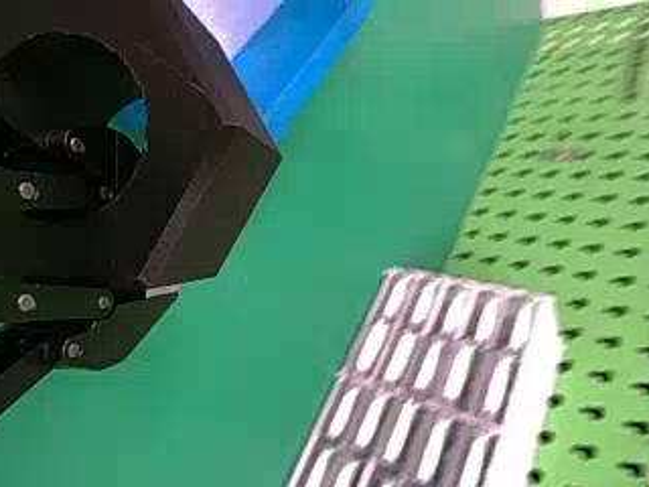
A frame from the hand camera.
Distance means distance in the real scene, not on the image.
Question: Please determine how far apart the point at (295, 181) and the point at (286, 244) are. No need to be exact. Write numbers in words.
Answer: seven centimetres

Question: What's the range from the camera to the point at (566, 356)? No need to be exact. Write numbers in words.
Answer: fifty-eight centimetres

Question: Along the viewing direction, how far away is the point at (495, 254)? No need to be exact. Write numbers in words.
Answer: seventy-three centimetres

Question: Give me the range from the camera to the point at (295, 181). No need to be exact. Write numbers in words.
Answer: forty-seven centimetres

Question: Between the point at (647, 266) and the point at (286, 244), which is further from where the shot was taken?
Answer: the point at (647, 266)

Question: Looking at this photo, what's the depth of the point at (447, 374)? No need to be exact. Write numbers in words.
Answer: forty-six centimetres

Question: What's the camera's distance to the point at (414, 141)? No need to be exact. Write numbers in words.
Answer: sixty-four centimetres

Question: how far is it the point at (566, 356) to the point at (647, 266)
No need to be exact. Write numbers in words.
Answer: eighteen centimetres

